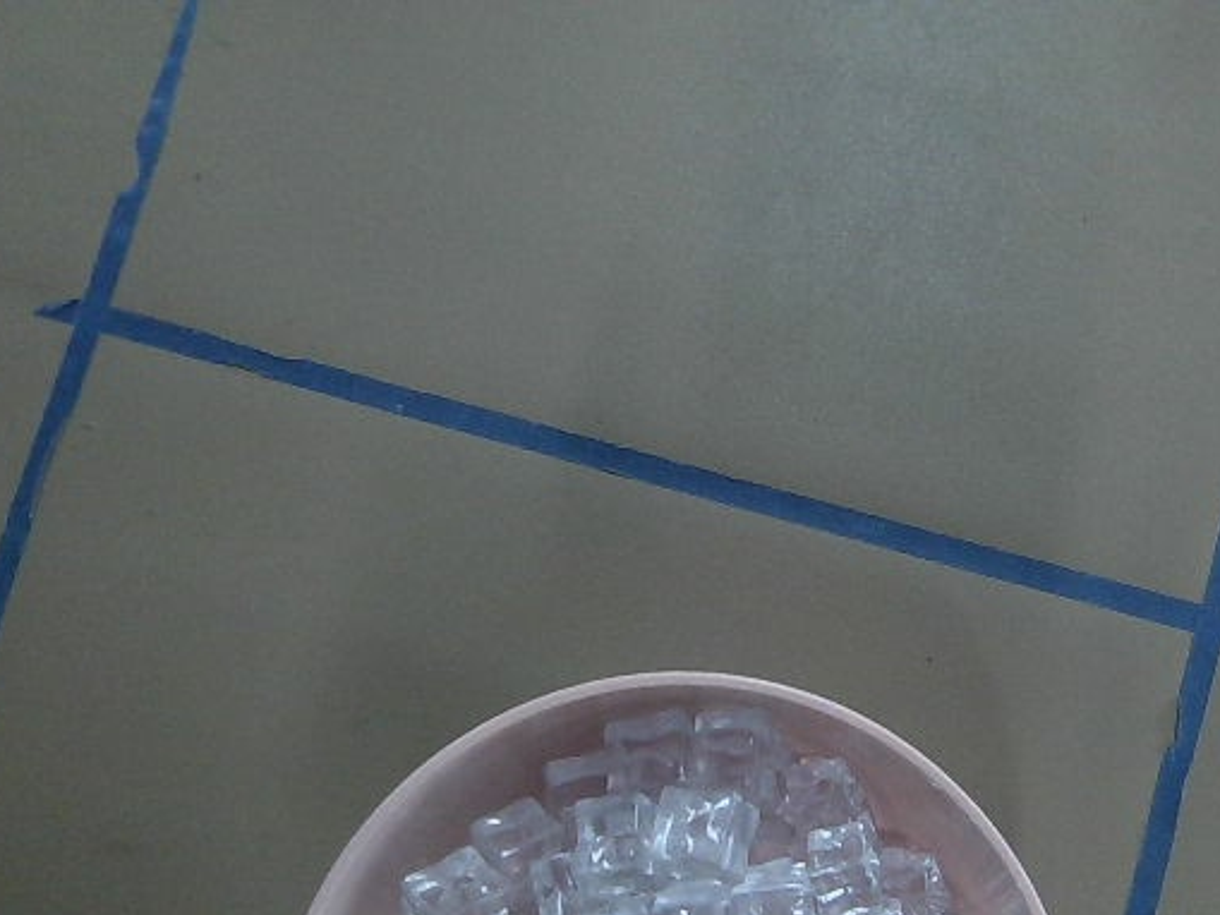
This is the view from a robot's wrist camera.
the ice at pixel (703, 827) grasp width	0.028 m
